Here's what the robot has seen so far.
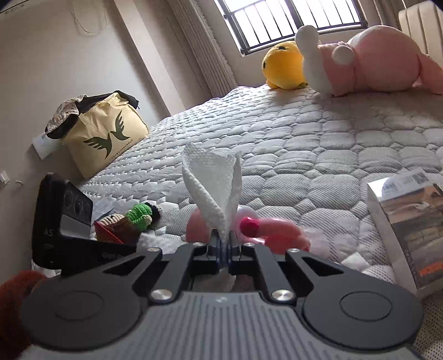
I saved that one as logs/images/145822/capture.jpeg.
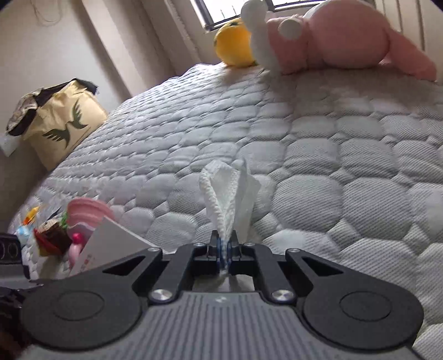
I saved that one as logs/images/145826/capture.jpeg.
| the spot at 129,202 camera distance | 302 mm |
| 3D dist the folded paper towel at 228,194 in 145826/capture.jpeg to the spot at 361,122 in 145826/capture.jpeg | 235 mm |
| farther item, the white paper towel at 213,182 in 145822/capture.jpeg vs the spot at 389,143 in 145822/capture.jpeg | the spot at 389,143 in 145822/capture.jpeg |
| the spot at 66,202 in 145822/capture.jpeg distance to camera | 146 mm |
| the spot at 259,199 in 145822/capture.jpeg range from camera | 287 mm |
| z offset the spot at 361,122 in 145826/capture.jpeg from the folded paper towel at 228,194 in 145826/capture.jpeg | 95 mm |
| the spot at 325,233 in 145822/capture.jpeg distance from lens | 191 mm |
